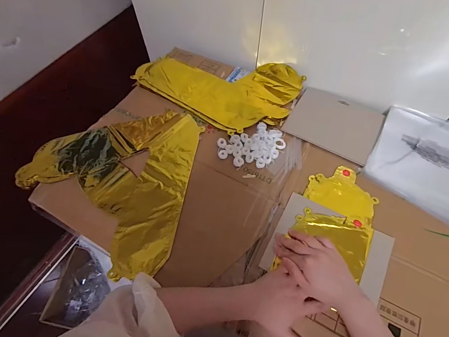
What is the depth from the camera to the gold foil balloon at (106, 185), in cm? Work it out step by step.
Edge pixels: (15, 178), (189, 178)
True size across the view ≈ 37.2 cm
Size in pixels = 189 - 15 = 174 px
Focal length ≈ 250 px
Distance = focal length · true size / size in pixels = 250 · 37.2 / 174 = 53.4 cm
